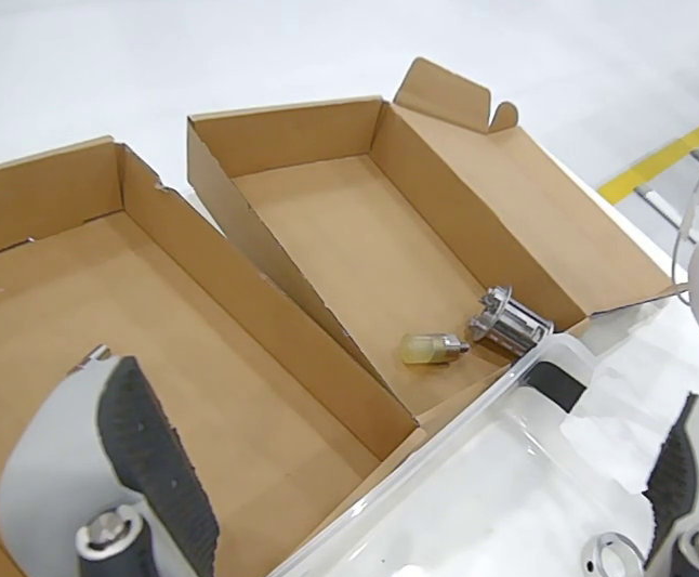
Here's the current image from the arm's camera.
Work out how far the point at 485,483 is from the point at 202,13.
[A] 2.11 m
[B] 4.45 m
[C] 1.00 m
[D] 9.38 m

A

Tell which is farther away: the point at 202,13 or the point at 91,186.
[A] the point at 91,186
[B] the point at 202,13

B

Which one's further back, the point at 538,101 or the point at 623,501?
[A] the point at 623,501
[B] the point at 538,101

B

